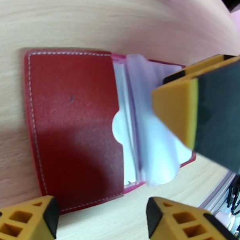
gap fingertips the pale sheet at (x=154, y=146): 5.5 cm.
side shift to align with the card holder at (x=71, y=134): Left 1.9 cm.
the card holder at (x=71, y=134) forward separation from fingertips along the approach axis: 2.5 cm.
